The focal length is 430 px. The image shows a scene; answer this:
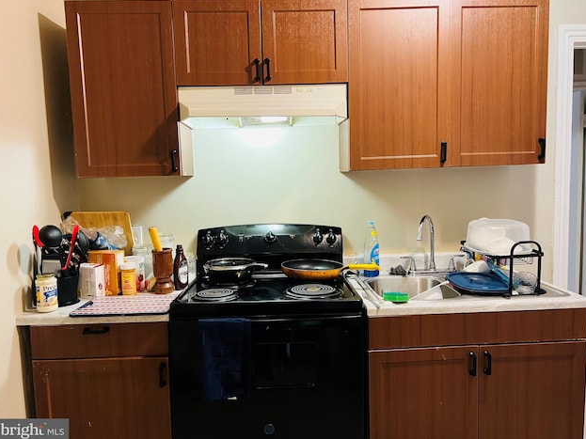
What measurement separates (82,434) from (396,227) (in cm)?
177

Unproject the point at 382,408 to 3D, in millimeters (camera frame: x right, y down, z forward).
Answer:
(368, 779, 1766)

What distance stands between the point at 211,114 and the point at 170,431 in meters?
1.34

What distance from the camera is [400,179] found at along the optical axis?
2.35 metres

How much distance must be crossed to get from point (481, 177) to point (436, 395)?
122 cm

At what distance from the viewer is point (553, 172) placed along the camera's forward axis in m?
2.36

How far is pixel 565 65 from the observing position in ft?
7.51

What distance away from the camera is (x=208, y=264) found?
7.06ft

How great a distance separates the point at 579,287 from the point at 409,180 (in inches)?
76.3

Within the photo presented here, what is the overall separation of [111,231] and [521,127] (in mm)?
2040

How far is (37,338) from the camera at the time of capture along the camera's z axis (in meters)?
1.73

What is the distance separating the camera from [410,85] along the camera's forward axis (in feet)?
6.51

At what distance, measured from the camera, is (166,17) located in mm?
1915

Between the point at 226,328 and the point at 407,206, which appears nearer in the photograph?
the point at 226,328

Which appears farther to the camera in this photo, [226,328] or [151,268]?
[151,268]

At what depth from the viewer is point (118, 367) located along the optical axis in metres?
1.74

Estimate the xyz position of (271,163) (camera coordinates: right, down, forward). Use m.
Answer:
(-0.12, -0.31, 2.33)

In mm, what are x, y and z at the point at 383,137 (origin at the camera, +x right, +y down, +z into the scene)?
(425, -385, 2010)

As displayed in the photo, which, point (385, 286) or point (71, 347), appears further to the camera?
point (385, 286)

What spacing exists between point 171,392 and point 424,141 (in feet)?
5.15

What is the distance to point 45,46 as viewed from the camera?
2020 millimetres
